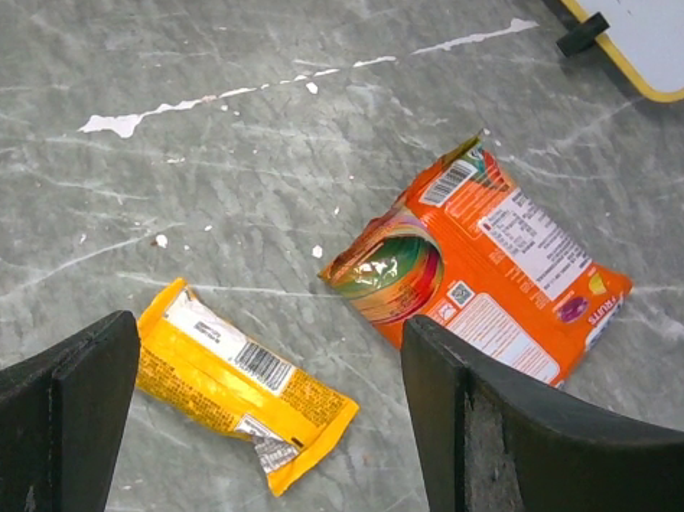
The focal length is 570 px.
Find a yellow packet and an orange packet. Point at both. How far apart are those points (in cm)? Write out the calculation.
Yellow packet: at (201, 367), depth ≈ 30.7 cm
Orange packet: at (463, 253), depth ≈ 32.4 cm
Difference across the image ≈ 16.0 cm
Depth difference = 32.4 - 30.7 = 1.7 cm
Straight-line distance = √(difference across the image² + depth difference²) = √(16.0² + 1.7²) = 16.1 cm
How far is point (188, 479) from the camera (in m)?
0.313
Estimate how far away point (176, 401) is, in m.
0.305
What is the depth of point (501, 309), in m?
0.319
